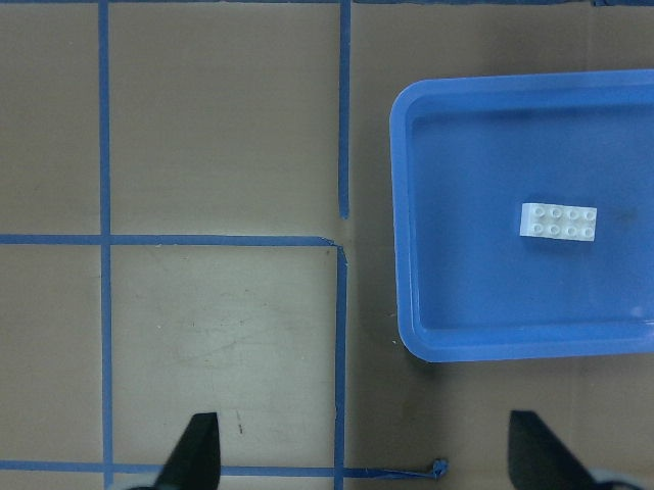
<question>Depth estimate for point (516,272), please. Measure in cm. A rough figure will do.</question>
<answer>48cm</answer>
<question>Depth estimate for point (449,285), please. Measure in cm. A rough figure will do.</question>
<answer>48cm</answer>
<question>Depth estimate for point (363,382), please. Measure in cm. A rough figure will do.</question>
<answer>49cm</answer>
